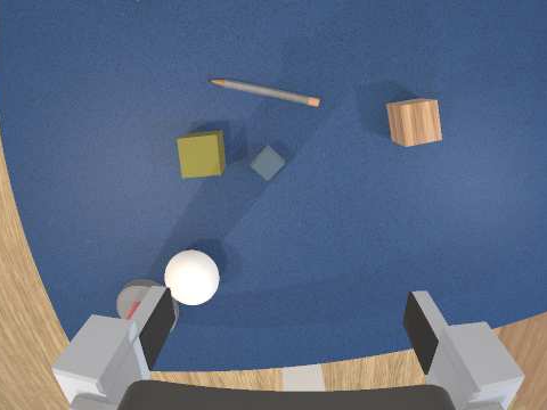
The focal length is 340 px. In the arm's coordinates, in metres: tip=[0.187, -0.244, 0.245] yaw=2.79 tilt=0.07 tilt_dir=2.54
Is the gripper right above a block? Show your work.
Block: pixel (268, 163)
Where the gripper would land: (277, 165)
Error right in the image ≈ -0.010 m
Error up in the image ≈ 0.003 m
Image right, in the arm's axes = (cos(yaw), sin(yaw)) = (cos(2.79), sin(2.79)) = (-0.939, 0.344)
Image up, in the arm's axes = (-sin(yaw), cos(yaw)) = (-0.344, -0.939)
Move = error right × image right + error up × image up = -0.010 × (-0.939, 0.344) + 0.003 × (-0.344, -0.939) = (0.008, -0.006) m
Goal = tip + move = (0.187, -0.244) + (0.008, -0.006) = (0.195, -0.250) m
Distance to move = √(0.008² + (-0.006)²) = 0.010 m
Lined up (within 0.02 m)? 0.010 < 0.02, so yes
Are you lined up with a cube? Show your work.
Cube: pixel (202, 154)
Where the gripper would land: (277, 165)
Error right in the image ≈ -0.076 m
Error up in the image ≈ 0.017 m
Image right, in the arm's axes = (cos(yaw), sin(yaw)) = (cos(2.79), sin(2.79)) = (-0.939, 0.344)
Image up, in the arm's axes = (-sin(yaw), cos(yaw)) = (-0.344, -0.939)
Move = error right × image right + error up × image up = -0.076 × (-0.939, 0.344) + 0.017 × (-0.344, -0.939) = (0.066, -0.042) m
Goal = tip + move = (0.187, -0.244) + (0.066, -0.042) = (0.253, -0.286) m
Distance to move = √(0.066² + (-0.042)²) = 0.078 m
Lined up (within 0.02 m)? 0.078 ≥ 0.02, so no
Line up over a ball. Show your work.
Ball: pixel (192, 277)
Where the gripper would land: (277, 165)
Error right in the image ≈ -0.095 m
Error up in the image ≈ -0.116 m
Image right, in the arm's axes = (cos(yaw), sin(yaw)) = (cos(2.79), sin(2.79)) = (-0.939, 0.344)
Image up, in the arm's axes = (-sin(yaw), cos(yaw)) = (-0.344, -0.939)
Move = error right × image right + error up × image up = -0.095 × (-0.939, 0.344) + (-0.116) × (-0.344, -0.939) = (0.129, 0.076) m
Goal = tip + move = (0.187, -0.244) + (0.129, 0.076) = (0.316, -0.168) m
Distance to move = √(0.129² + 0.076²) = 0.150 m
Lined up before moving (within 0.02 m)? 0.150 ≥ 0.02, so no
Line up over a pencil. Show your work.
Pencil: pixel (267, 91)
Where the gripper would land: (277, 165)
Error right in the image ≈ -0.011 m
Error up in the image ≈ 0.080 m
Image right, in the arm's axes = (cos(yaw), sin(yaw)) = (cos(2.79), sin(2.79)) = (-0.939, 0.344)
Image up, in the arm's axes = (-sin(yaw), cos(yaw)) = (-0.344, -0.939)
Move = error right × image right + error up × image up = -0.011 × (-0.939, 0.344) + 0.080 × (-0.344, -0.939) = (-0.017, -0.079) m
Goal = tip + move = (0.187, -0.244) + (-0.017, -0.079) = (0.170, -0.323) m
Distance to move = √((-0.017)² + (-0.079)²) = 0.081 m
Lined up before moving (within 0.02 m)? 0.081 ≥ 0.02, so no
